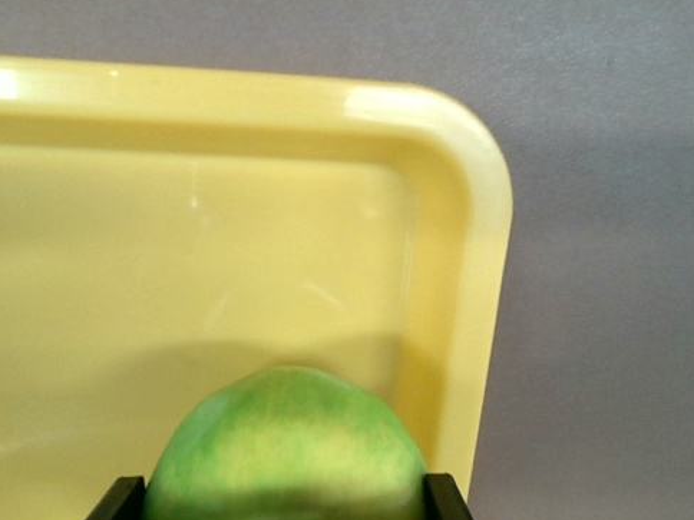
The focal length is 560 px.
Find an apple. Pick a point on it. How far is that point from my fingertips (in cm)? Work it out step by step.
Where the fingertips would meet: at (285, 492), depth ≈ 16.4 cm
Apple: at (283, 510), depth ≈ 12.9 cm
Forward = object depth - fingertip depth = 12.9 - 16.4 = -3.5 cm
Right of the fingertips ≈ 0.2 cm
Down from the fingertips ≈ -0.8 cm
Total distance = √(forward² + right² + down²) = √((-3.5)² + 0.2² + (-0.8)²) = 3.6 cm
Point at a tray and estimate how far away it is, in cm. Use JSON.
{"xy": [76, 274], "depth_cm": 18.1}
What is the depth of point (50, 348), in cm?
18.8
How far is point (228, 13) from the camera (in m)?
0.17
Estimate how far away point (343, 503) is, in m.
0.13
